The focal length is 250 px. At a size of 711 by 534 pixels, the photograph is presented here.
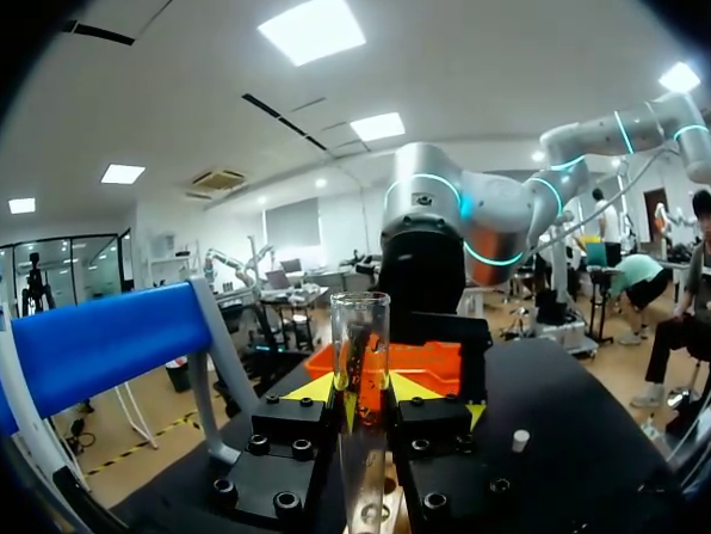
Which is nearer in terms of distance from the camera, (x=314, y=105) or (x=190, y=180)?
(x=314, y=105)

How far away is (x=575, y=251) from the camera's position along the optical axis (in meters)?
1.716

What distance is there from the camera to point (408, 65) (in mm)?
1662

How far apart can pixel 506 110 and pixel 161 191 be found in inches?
206.47

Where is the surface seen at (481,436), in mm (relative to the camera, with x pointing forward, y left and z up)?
(270, -180, -240)

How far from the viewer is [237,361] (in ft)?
0.770

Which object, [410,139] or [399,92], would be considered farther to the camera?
[410,139]

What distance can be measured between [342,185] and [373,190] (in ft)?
2.260

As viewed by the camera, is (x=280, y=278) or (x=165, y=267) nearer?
(x=280, y=278)

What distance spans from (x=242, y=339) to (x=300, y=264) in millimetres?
3233

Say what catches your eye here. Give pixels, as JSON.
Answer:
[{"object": "test tube", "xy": [359, 424]}]

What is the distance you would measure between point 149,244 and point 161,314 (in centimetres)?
464.4

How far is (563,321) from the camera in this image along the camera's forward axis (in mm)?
1541

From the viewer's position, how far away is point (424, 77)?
1.838 m

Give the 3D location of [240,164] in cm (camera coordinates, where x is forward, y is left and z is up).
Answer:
(328.1, 170.9, 154.5)

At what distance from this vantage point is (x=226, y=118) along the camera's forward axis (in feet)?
6.767

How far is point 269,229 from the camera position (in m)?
6.134

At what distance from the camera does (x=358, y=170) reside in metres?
4.222
